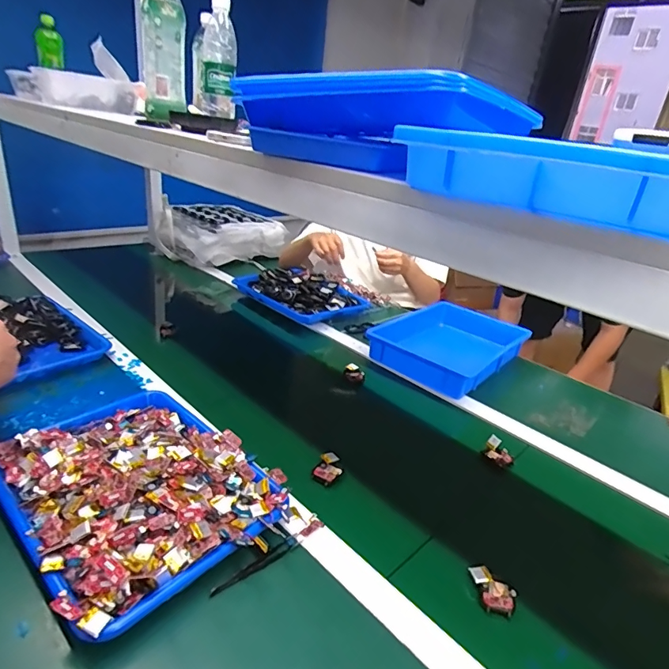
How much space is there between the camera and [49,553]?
448 mm

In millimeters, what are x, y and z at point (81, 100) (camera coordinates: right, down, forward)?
(-534, -494, 970)

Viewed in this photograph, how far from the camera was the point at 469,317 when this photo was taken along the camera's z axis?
44.69 inches

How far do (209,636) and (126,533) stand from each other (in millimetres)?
134

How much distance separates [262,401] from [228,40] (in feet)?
4.992

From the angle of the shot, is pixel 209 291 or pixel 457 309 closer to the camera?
pixel 457 309

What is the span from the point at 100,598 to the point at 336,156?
46.3 centimetres

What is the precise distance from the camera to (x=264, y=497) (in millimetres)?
553

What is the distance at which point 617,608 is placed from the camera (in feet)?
3.540

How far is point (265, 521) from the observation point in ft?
1.721

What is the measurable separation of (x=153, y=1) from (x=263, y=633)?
0.809 meters

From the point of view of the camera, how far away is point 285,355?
1.899 metres

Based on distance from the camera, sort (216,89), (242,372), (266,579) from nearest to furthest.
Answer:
1. (266,579)
2. (216,89)
3. (242,372)

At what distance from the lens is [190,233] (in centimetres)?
131.2

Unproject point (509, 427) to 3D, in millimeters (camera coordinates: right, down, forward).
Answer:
(307, 163, 803)

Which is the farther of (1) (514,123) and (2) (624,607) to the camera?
(2) (624,607)

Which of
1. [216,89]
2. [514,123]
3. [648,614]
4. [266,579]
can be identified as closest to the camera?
[266,579]

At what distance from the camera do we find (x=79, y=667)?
438 millimetres

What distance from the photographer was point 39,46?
1.114 metres

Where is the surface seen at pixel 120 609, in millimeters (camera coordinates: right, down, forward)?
(-195, 251, 419)

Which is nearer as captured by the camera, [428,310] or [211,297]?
[428,310]

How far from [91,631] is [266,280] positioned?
3.015ft

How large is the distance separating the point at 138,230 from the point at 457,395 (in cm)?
156.7
